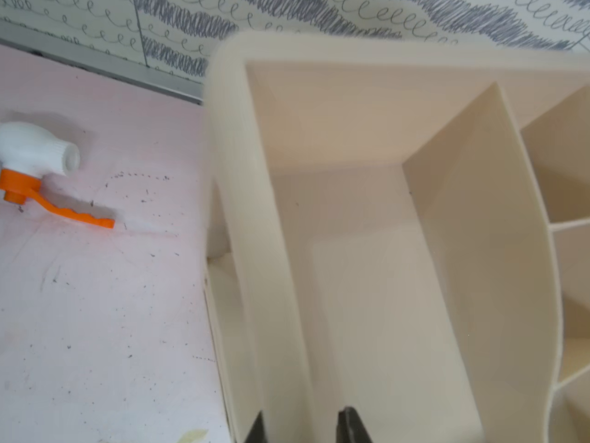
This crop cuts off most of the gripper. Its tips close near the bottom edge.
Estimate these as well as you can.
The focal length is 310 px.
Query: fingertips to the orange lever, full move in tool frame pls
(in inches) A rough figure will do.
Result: 10 inches to the left, then 0 inches up, then 8 inches forward
